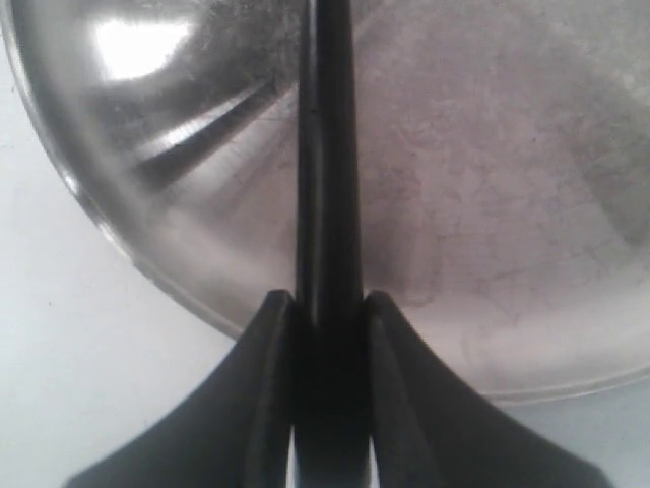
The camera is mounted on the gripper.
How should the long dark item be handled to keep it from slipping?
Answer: Keep a firm, steady grip on it
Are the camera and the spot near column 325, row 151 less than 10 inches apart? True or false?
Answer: True.
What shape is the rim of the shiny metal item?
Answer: Curved, like a circle
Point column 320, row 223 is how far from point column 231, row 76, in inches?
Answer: 2.2
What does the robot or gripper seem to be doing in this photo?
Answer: It seems to be holding a long dark object over a shiny metal dish.
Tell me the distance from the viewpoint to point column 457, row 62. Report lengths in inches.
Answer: 5.9
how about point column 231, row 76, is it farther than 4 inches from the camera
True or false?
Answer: True.
